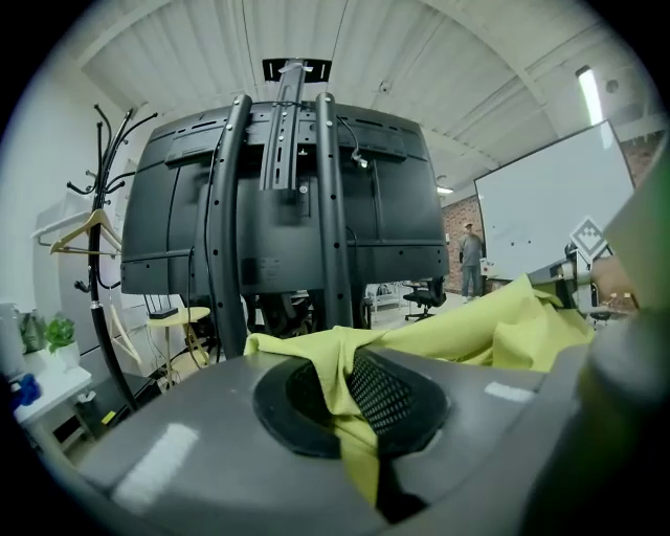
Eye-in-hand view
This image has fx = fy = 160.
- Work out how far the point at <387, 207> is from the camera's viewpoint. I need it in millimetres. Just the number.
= 438
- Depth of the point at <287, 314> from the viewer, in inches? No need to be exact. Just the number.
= 58
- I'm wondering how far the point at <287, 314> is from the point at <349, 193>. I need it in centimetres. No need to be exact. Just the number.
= 138
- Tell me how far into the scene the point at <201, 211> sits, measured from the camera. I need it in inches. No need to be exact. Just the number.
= 12
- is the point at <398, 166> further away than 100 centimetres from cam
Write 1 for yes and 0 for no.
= 0
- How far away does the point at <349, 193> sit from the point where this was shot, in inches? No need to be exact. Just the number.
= 16
